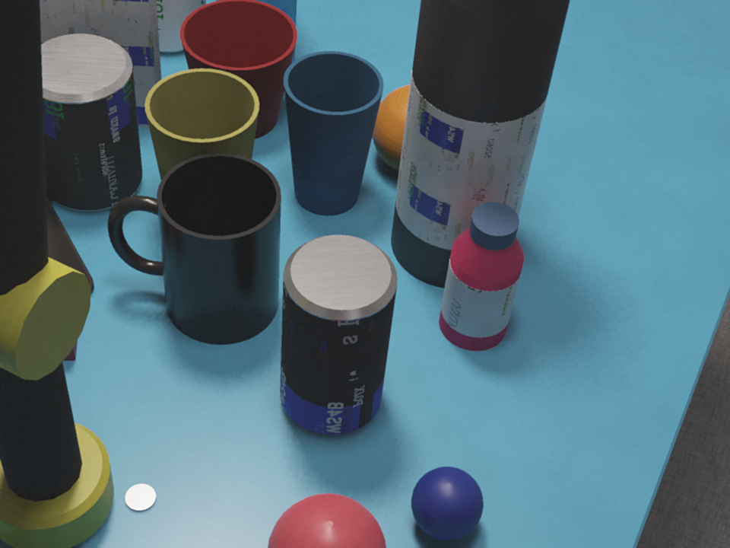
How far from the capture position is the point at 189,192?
2.547 feet

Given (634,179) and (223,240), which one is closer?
(223,240)

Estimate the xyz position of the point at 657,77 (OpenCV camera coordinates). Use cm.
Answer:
(25.3, -17.0, 101.9)

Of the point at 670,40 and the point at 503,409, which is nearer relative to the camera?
the point at 503,409

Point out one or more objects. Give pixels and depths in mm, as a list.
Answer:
- ball (447, 503): 674 mm
- cup (331, 135): 808 mm

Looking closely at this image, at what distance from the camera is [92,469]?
26.68 inches

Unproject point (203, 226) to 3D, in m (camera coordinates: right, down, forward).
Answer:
(-0.111, -0.033, 0.807)

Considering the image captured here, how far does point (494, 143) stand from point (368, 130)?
118 mm

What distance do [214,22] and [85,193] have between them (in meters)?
0.178

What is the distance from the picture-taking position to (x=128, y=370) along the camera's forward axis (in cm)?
77.0

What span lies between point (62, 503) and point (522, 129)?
35.5 cm

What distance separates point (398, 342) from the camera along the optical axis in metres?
0.801

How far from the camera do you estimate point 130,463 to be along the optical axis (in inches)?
28.47

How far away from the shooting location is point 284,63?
2.878ft

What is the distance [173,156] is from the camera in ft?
2.539

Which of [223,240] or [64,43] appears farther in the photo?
[64,43]

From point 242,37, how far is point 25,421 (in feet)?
1.403

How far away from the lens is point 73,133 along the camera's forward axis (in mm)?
802
